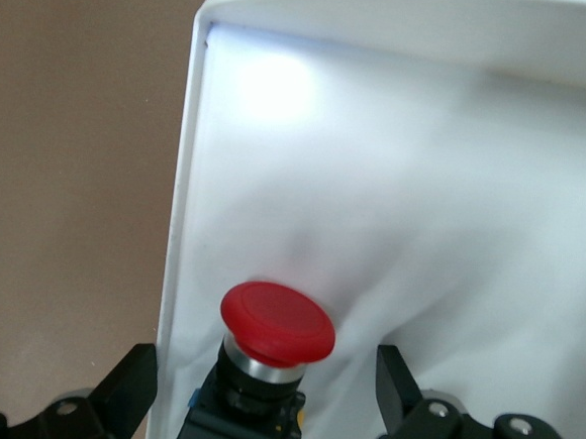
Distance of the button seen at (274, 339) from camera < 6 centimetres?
no

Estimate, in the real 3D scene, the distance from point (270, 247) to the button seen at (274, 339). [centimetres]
Straight line: 3.3 centimetres.

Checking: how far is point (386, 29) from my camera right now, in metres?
It's roughly 0.101 metres from the lens.

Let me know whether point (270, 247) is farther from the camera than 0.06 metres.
yes

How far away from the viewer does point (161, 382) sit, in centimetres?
Maybe 16.0 centimetres.

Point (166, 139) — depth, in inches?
11.0 inches.

